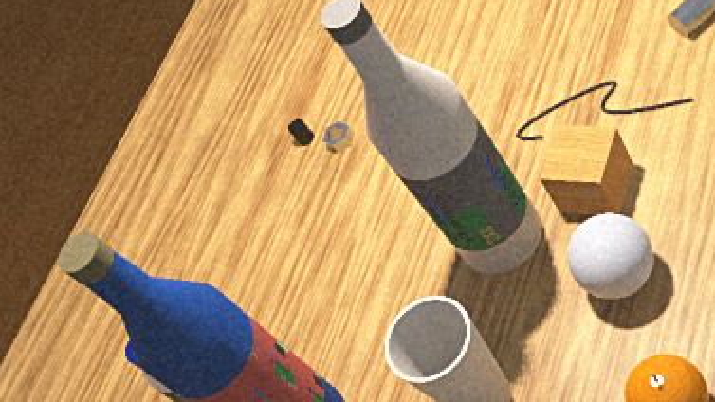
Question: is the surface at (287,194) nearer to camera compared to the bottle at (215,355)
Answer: No

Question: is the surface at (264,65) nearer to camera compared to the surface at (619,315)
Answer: No

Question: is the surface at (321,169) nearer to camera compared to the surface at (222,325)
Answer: No

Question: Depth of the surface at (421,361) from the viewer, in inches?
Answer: Around 33.3 in

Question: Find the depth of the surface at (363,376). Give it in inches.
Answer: Around 37.1 in

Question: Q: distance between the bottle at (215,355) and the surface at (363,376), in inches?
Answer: Around 7.6 in

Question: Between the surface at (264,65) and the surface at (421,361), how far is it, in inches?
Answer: Around 19.1 in

